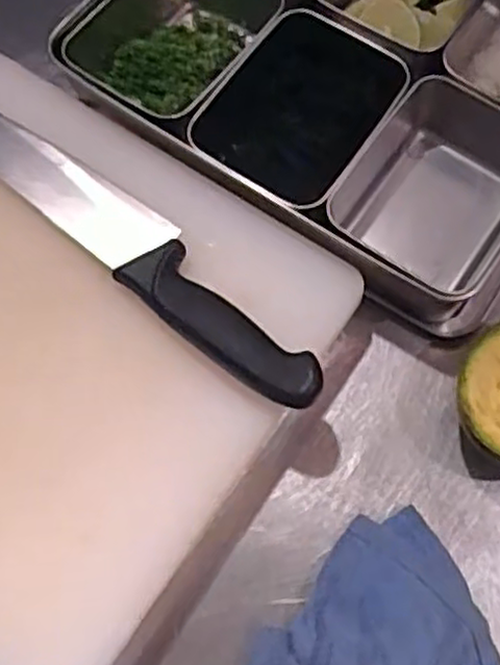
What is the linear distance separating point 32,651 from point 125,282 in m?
0.197

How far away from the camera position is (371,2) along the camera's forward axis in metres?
0.516

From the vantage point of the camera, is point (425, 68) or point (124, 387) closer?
point (124, 387)

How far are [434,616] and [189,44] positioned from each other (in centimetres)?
42.2

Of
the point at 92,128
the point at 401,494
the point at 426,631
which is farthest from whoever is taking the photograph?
the point at 92,128

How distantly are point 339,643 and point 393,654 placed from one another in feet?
0.097

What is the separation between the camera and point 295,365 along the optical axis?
1.341ft

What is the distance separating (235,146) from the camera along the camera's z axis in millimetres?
501

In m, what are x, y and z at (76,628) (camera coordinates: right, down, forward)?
(-0.086, 0.149, 0.403)

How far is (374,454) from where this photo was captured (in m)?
0.462

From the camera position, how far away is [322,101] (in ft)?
1.643

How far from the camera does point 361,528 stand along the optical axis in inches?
17.17

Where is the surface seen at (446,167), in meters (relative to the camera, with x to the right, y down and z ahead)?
(0.142, -0.119, 0.513)

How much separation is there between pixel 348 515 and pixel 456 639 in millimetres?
89

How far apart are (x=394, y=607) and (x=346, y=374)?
0.463 ft

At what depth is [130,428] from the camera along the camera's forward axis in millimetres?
427

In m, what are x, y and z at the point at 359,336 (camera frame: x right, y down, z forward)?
(0.073, 0.002, 0.483)

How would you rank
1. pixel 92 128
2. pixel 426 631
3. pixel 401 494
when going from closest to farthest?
1. pixel 426 631
2. pixel 401 494
3. pixel 92 128

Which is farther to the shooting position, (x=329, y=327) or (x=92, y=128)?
(x=92, y=128)

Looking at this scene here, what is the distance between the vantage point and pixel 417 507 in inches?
17.57

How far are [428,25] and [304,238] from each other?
0.212 m

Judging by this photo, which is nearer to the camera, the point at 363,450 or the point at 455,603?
the point at 455,603

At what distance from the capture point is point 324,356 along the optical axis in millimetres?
461
